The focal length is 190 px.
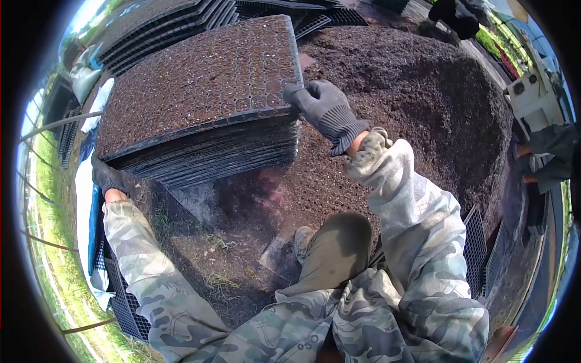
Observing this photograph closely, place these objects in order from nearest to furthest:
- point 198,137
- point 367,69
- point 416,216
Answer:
point 416,216, point 198,137, point 367,69

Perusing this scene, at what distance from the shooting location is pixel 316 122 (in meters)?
0.24

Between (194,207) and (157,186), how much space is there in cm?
24.4

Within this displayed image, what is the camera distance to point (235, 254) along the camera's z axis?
26.86 inches

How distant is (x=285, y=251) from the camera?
0.69 meters

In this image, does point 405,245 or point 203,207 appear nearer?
point 405,245

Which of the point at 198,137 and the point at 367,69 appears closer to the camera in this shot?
the point at 198,137

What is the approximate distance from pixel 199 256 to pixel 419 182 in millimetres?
823

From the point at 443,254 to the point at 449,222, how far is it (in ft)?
0.13

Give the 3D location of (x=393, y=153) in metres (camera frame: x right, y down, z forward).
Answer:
(0.112, -0.036, 0.206)

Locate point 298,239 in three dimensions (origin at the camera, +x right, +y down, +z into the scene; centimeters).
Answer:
(-1.0, 20.6, 65.0)

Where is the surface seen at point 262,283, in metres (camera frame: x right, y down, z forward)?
(-0.161, 0.413, 0.675)

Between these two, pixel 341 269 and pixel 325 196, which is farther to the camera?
pixel 325 196

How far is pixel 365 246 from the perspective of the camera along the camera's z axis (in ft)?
1.12

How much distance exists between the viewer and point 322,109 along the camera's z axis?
232mm

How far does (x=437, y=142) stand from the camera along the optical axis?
2.172 ft

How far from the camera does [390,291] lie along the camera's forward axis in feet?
1.15

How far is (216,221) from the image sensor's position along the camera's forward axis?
0.69 metres

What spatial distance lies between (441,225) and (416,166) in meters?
0.63

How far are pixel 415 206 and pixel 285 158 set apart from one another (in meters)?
0.52

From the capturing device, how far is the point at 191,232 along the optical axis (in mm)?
692

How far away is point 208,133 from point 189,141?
0.171 ft

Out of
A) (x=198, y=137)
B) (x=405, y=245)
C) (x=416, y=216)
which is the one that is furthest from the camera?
(x=198, y=137)
